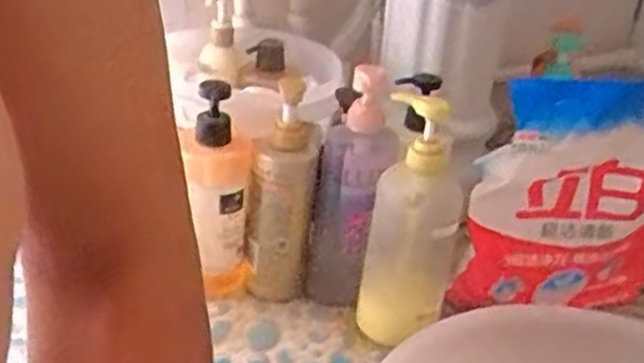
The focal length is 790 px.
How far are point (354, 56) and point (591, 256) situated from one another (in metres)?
0.436

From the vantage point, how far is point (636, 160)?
2.588ft

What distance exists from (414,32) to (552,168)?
0.911 ft

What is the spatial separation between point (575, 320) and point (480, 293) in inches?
6.93

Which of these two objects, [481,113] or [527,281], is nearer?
[527,281]

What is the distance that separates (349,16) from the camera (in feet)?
3.525

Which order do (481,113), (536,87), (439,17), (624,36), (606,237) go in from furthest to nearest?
(624,36), (481,113), (439,17), (606,237), (536,87)

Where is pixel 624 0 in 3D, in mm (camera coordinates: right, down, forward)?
(485, -290, 1251)

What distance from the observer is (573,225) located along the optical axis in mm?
820

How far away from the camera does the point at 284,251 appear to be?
84.6 centimetres

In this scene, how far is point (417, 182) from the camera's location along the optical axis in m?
0.752

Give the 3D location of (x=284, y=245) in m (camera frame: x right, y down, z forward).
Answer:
(-0.040, 0.068, 0.843)

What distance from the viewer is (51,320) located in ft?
0.995

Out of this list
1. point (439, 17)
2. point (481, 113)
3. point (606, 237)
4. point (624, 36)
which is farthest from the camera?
point (624, 36)

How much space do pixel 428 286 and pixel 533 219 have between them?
0.131 meters

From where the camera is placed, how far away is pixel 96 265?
0.303 m

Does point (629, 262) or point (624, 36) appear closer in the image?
point (629, 262)

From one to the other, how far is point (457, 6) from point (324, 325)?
402mm

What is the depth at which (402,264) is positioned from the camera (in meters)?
0.814

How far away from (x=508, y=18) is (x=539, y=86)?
451 mm

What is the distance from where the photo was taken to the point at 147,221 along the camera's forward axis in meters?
0.302

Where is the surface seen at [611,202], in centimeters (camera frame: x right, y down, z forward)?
(29.8, 2.2, 80.3)

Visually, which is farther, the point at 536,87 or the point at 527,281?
the point at 527,281
